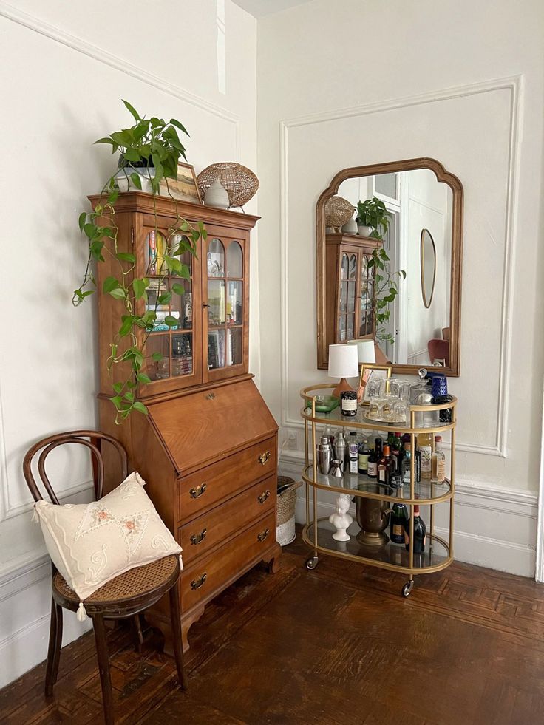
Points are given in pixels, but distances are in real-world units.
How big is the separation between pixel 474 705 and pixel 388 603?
2.25ft

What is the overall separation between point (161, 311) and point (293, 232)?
134 centimetres

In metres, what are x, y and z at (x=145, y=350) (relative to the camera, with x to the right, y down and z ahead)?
(-0.52, -0.05, 2.37)

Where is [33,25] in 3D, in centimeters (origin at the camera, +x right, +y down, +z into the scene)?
(-89, -126, 213)

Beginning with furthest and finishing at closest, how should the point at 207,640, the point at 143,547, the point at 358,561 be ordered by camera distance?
the point at 358,561
the point at 207,640
the point at 143,547

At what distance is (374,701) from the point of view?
6.84 ft

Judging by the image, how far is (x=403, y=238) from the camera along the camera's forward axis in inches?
122

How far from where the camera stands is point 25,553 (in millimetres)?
2238

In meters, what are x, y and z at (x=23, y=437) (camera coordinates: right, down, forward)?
(-0.96, 0.29, 2.21)

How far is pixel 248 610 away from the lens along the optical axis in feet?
8.75

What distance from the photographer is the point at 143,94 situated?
8.78 feet

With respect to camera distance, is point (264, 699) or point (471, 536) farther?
point (471, 536)

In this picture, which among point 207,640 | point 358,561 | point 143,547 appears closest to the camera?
point 143,547

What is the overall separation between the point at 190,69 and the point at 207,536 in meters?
2.33

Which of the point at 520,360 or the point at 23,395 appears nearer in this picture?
the point at 23,395

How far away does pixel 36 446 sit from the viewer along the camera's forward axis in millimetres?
2156

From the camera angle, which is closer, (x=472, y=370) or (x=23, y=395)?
(x=23, y=395)

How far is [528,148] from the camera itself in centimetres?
273

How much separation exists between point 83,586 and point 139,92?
214 centimetres

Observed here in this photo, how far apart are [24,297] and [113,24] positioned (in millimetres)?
1291

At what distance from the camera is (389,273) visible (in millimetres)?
3160

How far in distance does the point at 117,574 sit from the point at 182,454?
1.71 feet

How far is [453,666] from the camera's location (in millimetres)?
2270
